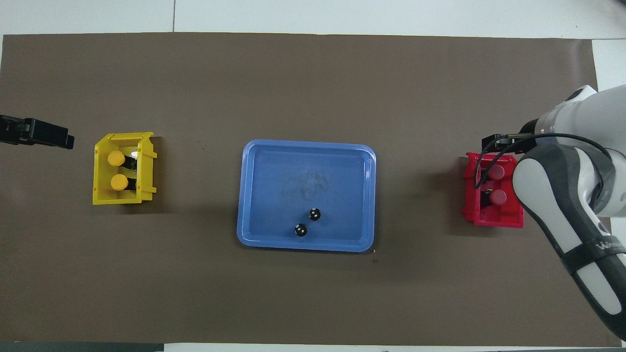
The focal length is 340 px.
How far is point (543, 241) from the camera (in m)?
0.842
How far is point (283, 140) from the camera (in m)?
0.864
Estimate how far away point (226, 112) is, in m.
0.880
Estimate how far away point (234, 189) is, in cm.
85.2
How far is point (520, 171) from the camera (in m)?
0.465
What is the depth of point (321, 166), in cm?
85.8
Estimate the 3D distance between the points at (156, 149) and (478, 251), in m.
0.852
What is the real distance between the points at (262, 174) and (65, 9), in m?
0.719
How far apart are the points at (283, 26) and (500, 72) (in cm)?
58.9
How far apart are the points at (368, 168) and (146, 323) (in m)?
0.660
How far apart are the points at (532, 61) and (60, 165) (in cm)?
126.3
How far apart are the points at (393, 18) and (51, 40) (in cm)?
93.2
